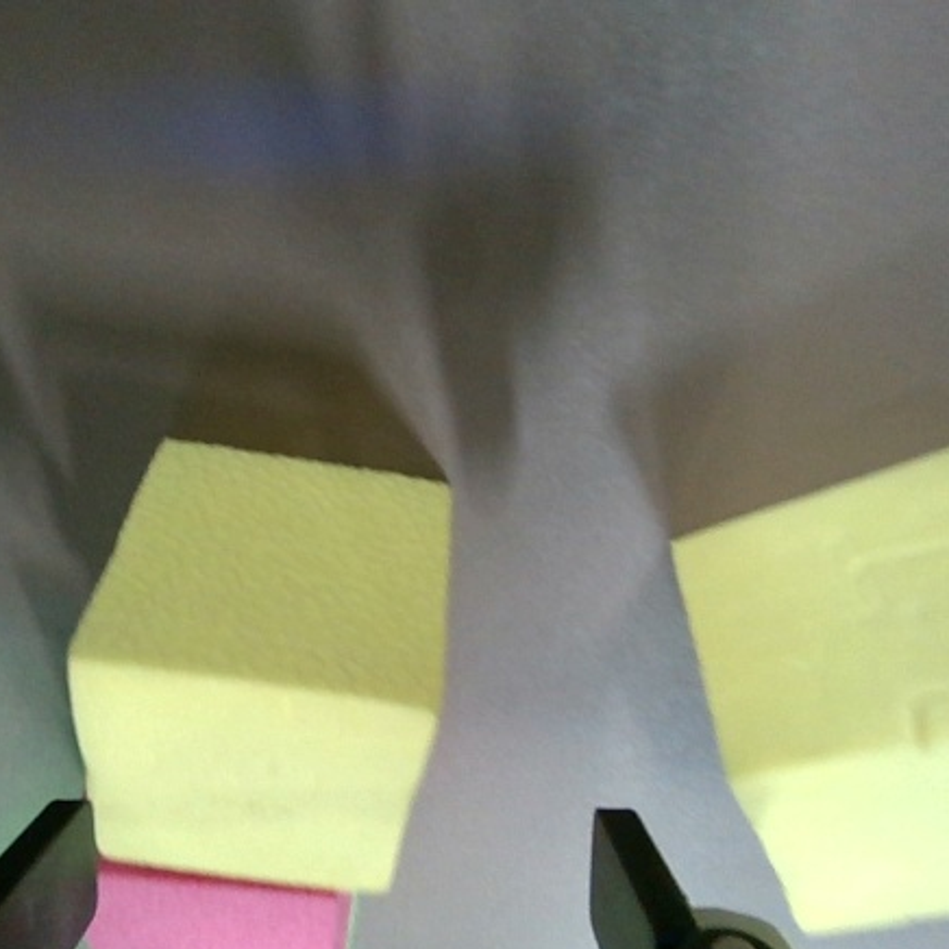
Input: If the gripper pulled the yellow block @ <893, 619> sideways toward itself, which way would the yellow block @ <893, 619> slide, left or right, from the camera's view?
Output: left
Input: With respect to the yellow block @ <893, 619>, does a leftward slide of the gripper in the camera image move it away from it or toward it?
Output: away from it
